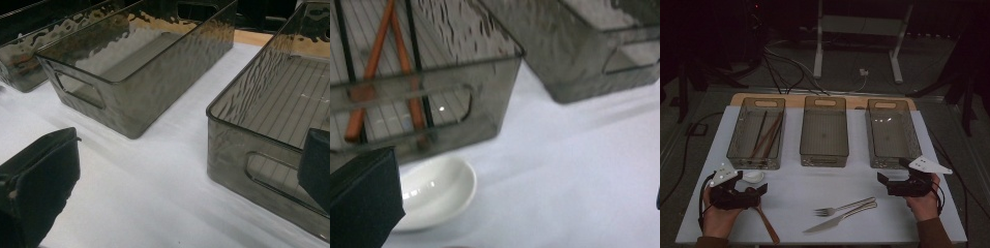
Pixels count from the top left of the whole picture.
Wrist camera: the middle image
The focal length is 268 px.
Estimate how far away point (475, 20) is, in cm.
20.1
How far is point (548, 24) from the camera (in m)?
0.23
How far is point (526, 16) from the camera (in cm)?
25.8
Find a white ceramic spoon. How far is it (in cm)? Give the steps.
Pixel: (436, 191)
Edges: (424, 162), (439, 224)
Apparent size = √((439 - 424)² + (224 - 162)²) = 64 px
Physical size ≈ 4.0 cm
Distance from the camera = focal length × physical size / apparent size = 268 × 4.0 / 64 = 16.8 cm
